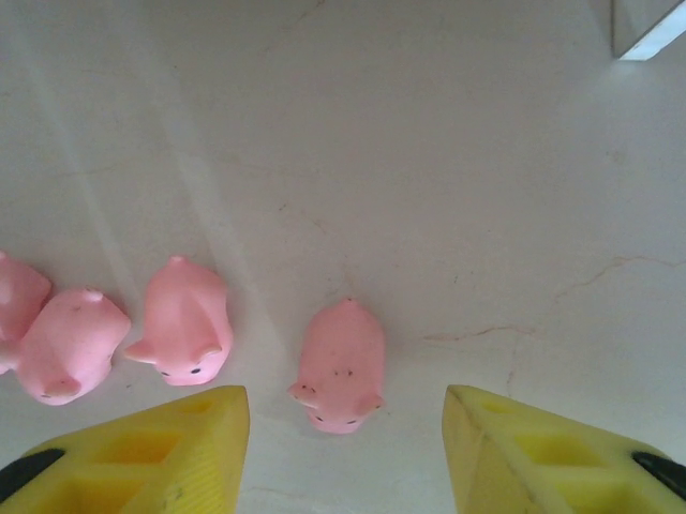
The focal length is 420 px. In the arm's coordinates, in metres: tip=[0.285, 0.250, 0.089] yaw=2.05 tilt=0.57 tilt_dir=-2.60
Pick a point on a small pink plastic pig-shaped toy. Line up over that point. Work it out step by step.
Small pink plastic pig-shaped toy: pixel (339, 384)
Spot straight below the gripper: (351, 371)
Error right in the image: about -0.004 m
Error up in the image: about -0.005 m
Image right, in the arm's axes = (cos(yaw), sin(yaw)) = (cos(2.05), sin(2.05)) = (-0.461, 0.887)
Image up, in the arm's axes = (-sin(yaw), cos(yaw)) = (-0.887, -0.461)
Move = error right * image right + error up * image up = -0.004 * (-0.461, 0.887) + (-0.005) * (-0.887, -0.461) = (0.006, -0.001) m
New position = tip + move = (0.285, 0.250) + (0.006, -0.001) = (0.291, 0.249) m
Distance to move = sqrt(0.006^2 + (-0.001)^2) = 0.006 m
Lined up before the move (within 0.02 m)? 0.006 < 0.02, so yes
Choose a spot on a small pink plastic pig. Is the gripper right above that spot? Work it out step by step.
Small pink plastic pig: pixel (60, 363)
Spot straight below the gripper: (351, 371)
Error right in the image: about -0.103 m
Error up in the image: about 0.001 m
Image right, in the arm's axes = (cos(yaw), sin(yaw)) = (cos(2.05), sin(2.05)) = (-0.461, 0.887)
Image up, in the arm's axes = (-sin(yaw), cos(yaw)) = (-0.887, -0.461)
Move = error right * image right + error up * image up = -0.103 * (-0.461, 0.887) + 0.001 * (-0.887, -0.461) = (0.047, -0.092) m
New position = tip + move = (0.285, 0.250) + (0.047, -0.092) = (0.332, 0.158) m
Distance to move = sqrt(0.047^2 + (-0.092)^2) = 0.103 m
Lined up (within 0.02 m)? 0.103 >= 0.02, so no
